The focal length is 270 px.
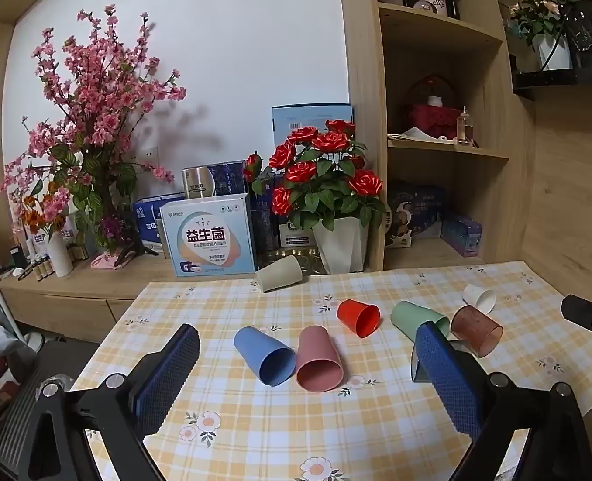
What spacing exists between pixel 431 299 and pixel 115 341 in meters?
0.751

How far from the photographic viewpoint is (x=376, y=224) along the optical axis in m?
0.629

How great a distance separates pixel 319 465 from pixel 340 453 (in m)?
0.033

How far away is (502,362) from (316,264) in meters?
0.600

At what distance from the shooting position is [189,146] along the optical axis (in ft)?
3.153

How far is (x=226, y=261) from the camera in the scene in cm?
80.9

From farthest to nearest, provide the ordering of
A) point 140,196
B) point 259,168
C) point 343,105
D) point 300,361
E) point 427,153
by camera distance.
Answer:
point 140,196 → point 427,153 → point 343,105 → point 259,168 → point 300,361

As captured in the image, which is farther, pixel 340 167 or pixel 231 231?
pixel 231 231

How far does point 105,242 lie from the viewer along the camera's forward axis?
92.8cm

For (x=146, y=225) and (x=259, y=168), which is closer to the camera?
(x=259, y=168)

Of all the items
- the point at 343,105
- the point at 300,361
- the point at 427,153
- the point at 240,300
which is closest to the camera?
the point at 300,361

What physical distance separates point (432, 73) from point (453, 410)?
1097 mm

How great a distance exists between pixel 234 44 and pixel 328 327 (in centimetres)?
101.4

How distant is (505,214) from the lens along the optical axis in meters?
0.649

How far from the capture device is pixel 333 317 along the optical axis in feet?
1.814

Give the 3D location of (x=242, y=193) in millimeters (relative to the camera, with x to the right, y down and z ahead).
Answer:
(-165, -146, 810)

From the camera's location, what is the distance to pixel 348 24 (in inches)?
27.35

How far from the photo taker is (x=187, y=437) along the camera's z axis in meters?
0.291

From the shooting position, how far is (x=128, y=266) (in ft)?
3.020

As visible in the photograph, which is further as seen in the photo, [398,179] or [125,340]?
[398,179]

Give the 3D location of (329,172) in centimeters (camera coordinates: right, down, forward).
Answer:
(7.8, -15.9, 61.3)

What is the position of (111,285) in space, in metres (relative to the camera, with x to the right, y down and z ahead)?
(-0.665, 0.155, 0.793)

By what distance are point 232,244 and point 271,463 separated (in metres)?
0.620
